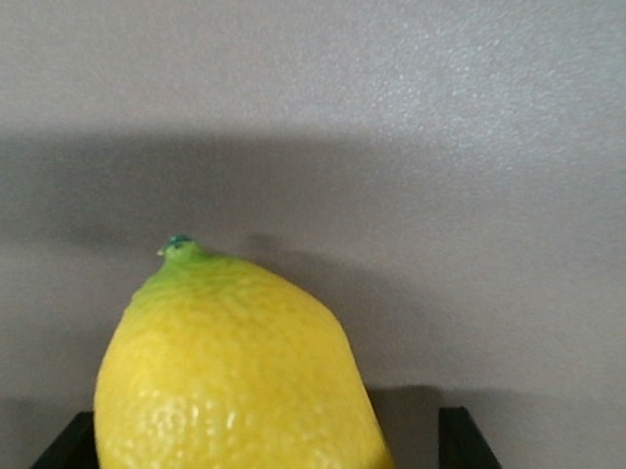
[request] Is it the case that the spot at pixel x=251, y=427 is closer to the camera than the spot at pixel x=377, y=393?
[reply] Yes
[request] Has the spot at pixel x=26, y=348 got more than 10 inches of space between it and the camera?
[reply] No
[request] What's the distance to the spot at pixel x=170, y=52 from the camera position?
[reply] About 5.8 inches
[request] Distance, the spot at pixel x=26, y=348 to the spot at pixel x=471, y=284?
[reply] About 5.1 inches
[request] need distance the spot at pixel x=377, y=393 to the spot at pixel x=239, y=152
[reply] About 3.1 inches
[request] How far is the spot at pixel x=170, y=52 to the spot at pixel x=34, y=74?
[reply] About 1.5 inches
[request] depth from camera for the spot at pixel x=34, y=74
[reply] About 5.9 inches
